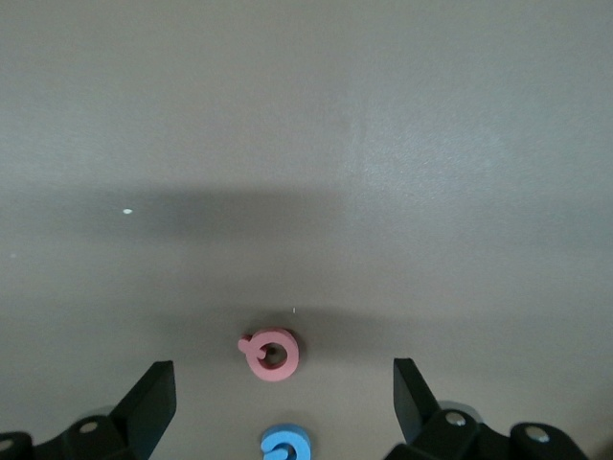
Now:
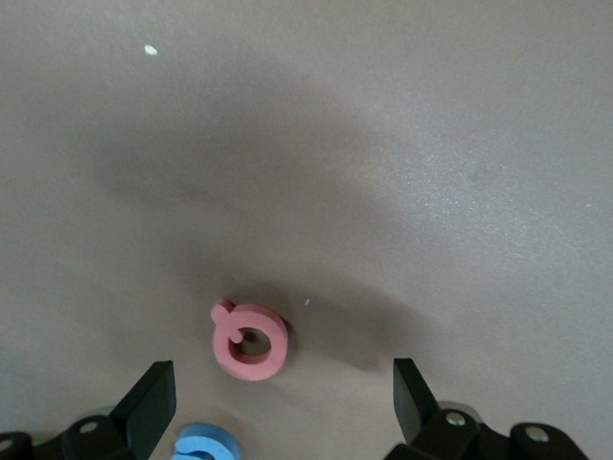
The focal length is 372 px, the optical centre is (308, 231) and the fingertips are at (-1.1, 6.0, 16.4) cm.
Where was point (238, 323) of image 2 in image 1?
[259, 344]
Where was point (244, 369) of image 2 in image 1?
[274, 373]
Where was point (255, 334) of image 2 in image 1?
[274, 347]
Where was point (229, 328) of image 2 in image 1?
[254, 350]
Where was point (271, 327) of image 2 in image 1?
[282, 339]
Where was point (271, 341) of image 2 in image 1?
[285, 348]
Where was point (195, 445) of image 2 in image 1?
[274, 440]
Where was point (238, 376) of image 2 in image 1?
[271, 379]
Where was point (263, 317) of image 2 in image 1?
[276, 334]
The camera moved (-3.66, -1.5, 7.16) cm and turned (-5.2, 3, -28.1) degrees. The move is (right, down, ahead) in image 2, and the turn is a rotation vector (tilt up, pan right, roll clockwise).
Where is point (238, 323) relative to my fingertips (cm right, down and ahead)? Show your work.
Match in image 1: (259, 344)
Lens distortion: small
Corrected for the turn = (259, 344) rotated by (5.2, -3, 28.1) degrees = (202, 270)
Parallax in y = 270 - 323 = -53 px
Pixels from centre = 270 - 231 = 39 px
Depth = (focal length * move down - pixels from centre * move ahead) / parallax = (372 * (-1.5) - 39 * 7.16) / (-53) = (-558 - 279.24) / (-53) = -837.24 / (-53) = 15.8 cm
Right of the camera = (x - centre x) * depth / focal length = (238 - 308) * 15.8 / 372 = -3.0 cm
Down from the camera = (y - centre y) * depth / focal length = (323 - 231) * 15.8 / 372 = 3.9 cm
From the fingertips = (right, down, depth) - fingertips = (-3.0, 3.9, 15.8) - (-1.1, 6.0, 16.4) = (-1.9, -2.1, -0.6) cm
Would the fingertips close on that exact spot? no
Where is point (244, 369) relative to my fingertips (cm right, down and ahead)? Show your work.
Match in image 1: (274, 373)
Lens distortion: small
Corrected for the turn = (274, 373) rotated by (5.2, -3, 28.1) degrees = (202, 302)
Parallax in y = 302 - 369 = -67 px
Pixels from centre = 302 - 231 = 71 px
Depth = (focal length * move down - pixels from centre * move ahead) / parallax = (372 * (-1.5) - 71 * 7.16) / (-67) = (-558 - 508.36) / (-67) = -1066.36 / (-67) = 15.9 cm
Right of the camera = (x - centre x) * depth / focal length = (244 - 308) * 15.9 / 372 = -2.7 cm
Down from the camera = (y - centre y) * depth / focal length = (369 - 231) * 15.9 / 372 = 5.9 cm
From the fingertips = (right, down, depth) - fingertips = (-2.7, 5.9, 15.9) - (-1.1, 6.0, 16.4) = (-1.6, -0.1, -0.5) cm
Would the fingertips close on that exact spot? yes
